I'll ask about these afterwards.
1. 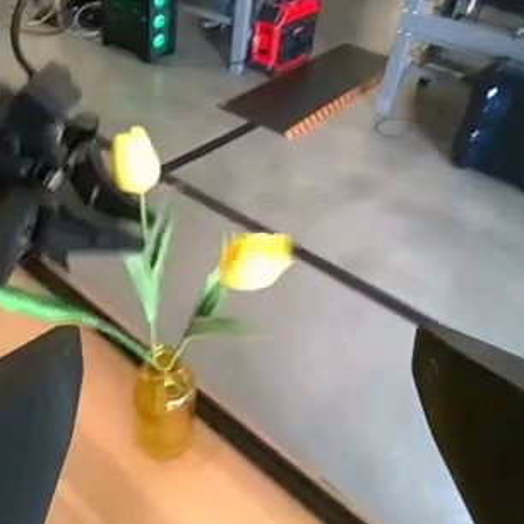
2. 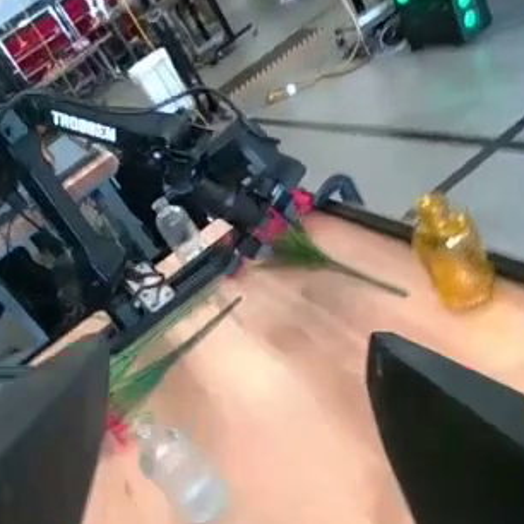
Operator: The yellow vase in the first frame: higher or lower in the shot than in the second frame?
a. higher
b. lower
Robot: b. lower
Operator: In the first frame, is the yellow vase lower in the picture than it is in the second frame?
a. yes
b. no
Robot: a. yes
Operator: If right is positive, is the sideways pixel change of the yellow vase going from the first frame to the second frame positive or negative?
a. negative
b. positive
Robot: b. positive
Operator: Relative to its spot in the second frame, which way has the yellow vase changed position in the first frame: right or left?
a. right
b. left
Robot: b. left
